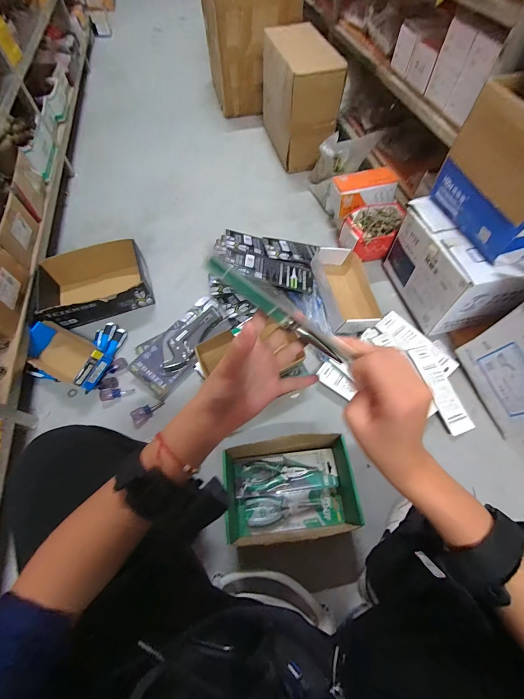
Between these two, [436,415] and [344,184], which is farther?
[344,184]

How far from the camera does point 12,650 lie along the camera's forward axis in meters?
0.186

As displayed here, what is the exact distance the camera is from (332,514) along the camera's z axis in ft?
2.019

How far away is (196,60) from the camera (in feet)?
5.363

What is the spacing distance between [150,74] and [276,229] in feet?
4.428

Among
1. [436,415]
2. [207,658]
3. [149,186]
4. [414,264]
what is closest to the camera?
[207,658]

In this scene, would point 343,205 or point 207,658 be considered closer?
point 207,658

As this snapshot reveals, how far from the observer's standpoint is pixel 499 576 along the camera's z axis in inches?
7.78

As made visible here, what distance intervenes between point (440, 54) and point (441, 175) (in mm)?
275

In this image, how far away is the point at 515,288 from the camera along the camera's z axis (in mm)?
672

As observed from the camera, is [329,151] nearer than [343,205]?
No

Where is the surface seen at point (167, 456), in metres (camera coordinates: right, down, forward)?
(-0.080, 0.090, 0.239)

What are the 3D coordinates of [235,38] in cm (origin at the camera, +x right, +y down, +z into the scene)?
(-10.7, -122.9, 113.0)

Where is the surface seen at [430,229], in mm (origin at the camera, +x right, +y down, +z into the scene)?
(416, -295, 703)

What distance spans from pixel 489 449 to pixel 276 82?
1.351 m

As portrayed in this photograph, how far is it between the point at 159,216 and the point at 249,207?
348mm

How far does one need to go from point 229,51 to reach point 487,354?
1.477m

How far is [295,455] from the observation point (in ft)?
2.128

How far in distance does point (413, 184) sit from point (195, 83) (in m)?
1.397

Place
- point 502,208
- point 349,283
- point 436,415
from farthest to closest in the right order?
point 349,283 → point 436,415 → point 502,208

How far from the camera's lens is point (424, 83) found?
74.8 cm

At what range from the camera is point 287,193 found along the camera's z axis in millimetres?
1149

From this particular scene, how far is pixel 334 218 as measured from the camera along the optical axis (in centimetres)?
105.6
